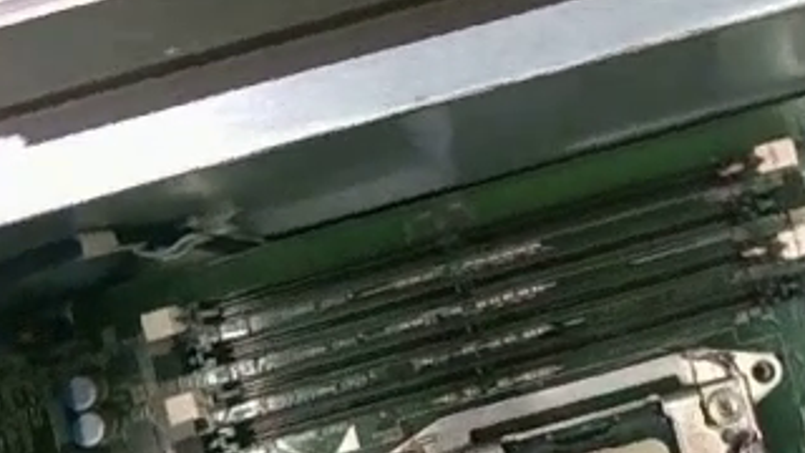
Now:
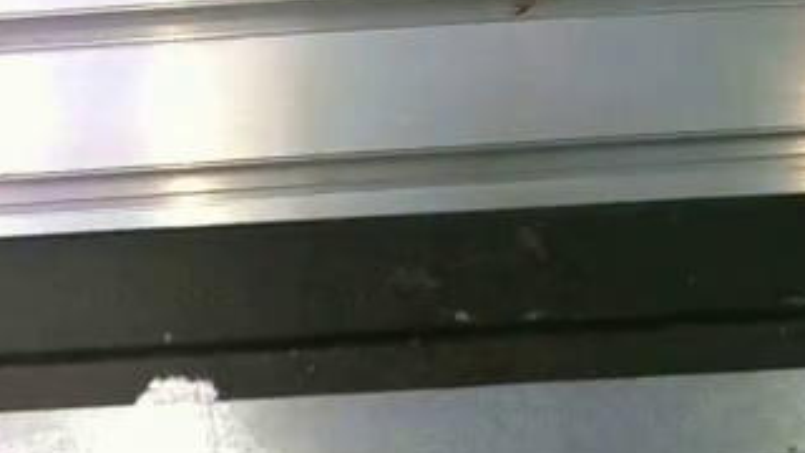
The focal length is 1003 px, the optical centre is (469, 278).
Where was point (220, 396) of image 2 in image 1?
[26, 144]
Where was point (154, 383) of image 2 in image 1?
out of view
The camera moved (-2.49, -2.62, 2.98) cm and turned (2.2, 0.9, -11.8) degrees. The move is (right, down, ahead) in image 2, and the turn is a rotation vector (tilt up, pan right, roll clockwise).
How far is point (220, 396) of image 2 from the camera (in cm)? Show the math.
Same point in image 1: (26, 144)
Lens distortion: small
Corrected for the turn = (26, 144) rotated by (-2.2, -0.9, 11.8) degrees = (43, 93)
Disparity in y = 93 - 396 = -303 px
Pixels from centre = 93 - 278 = -185 px
Depth = (focal length * move down - pixels from centre * move ahead) / disparity = (1003 * (-2.62) - (-185) * 2.98) / (-303) = (-2627.86 - (-551.3)) / (-303) = -2076.56 / (-303) = 6.9 cm
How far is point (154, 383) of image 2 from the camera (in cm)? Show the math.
Same point in image 1: out of view, so can't triangulate
Depth by eye ≈ 6.8 cm
